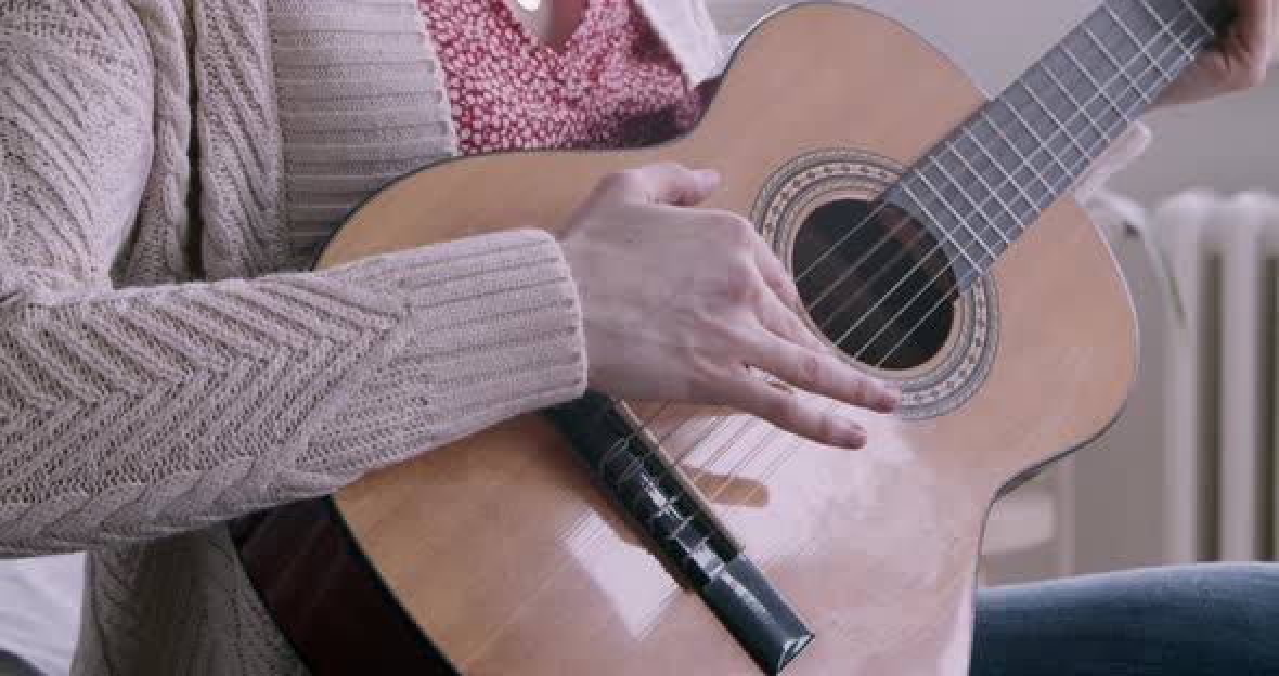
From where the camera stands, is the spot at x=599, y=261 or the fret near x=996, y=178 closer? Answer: spot at x=599, y=261
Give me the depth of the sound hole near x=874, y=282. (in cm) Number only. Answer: 94.1
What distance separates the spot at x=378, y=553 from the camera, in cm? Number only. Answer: 77.2
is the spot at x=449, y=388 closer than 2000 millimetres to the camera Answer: Yes.
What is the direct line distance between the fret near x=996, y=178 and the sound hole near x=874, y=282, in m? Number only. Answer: 0.102
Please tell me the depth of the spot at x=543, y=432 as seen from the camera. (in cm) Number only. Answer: 82.2
